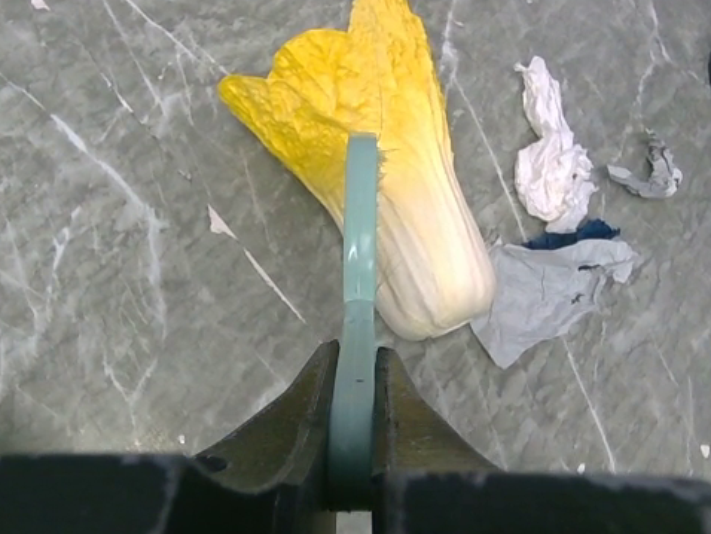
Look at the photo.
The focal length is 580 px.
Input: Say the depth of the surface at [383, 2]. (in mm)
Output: around 332 millimetres
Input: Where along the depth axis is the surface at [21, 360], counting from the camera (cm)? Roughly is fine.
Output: around 34 centimetres
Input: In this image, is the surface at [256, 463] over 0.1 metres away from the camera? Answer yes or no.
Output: no
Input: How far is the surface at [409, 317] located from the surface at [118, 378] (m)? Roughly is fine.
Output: around 0.17 metres
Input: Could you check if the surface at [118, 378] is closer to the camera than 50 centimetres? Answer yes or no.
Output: yes
